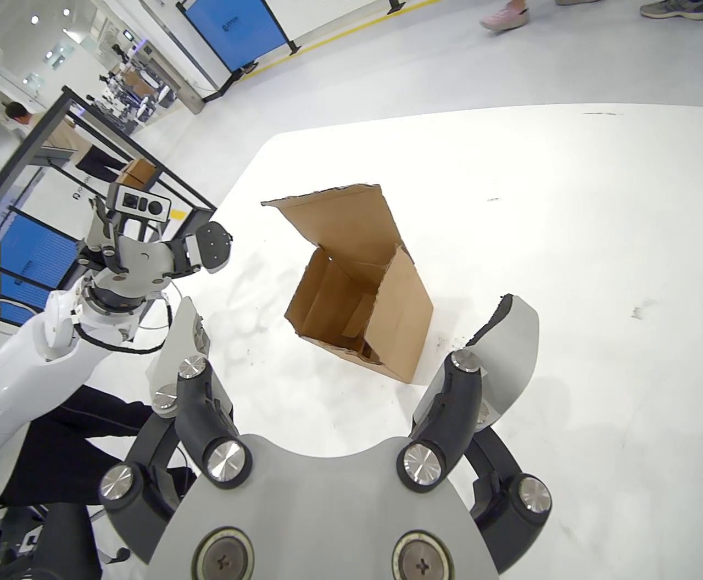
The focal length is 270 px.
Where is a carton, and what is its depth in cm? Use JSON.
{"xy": [396, 308], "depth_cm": 19.6}
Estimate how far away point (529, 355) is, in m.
0.076
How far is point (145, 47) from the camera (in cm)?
310.6
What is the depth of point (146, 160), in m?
1.163
